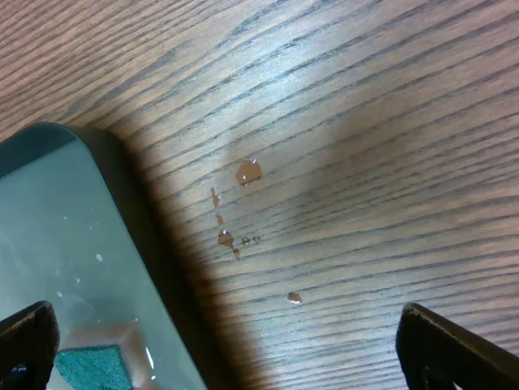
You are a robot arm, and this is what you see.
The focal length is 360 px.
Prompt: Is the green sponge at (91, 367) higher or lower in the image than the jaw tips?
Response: lower

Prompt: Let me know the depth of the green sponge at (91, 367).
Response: roughly 219 mm

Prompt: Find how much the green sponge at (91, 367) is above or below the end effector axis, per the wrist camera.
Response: down 119 mm

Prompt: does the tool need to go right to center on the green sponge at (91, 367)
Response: no

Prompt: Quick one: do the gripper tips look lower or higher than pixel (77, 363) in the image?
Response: higher

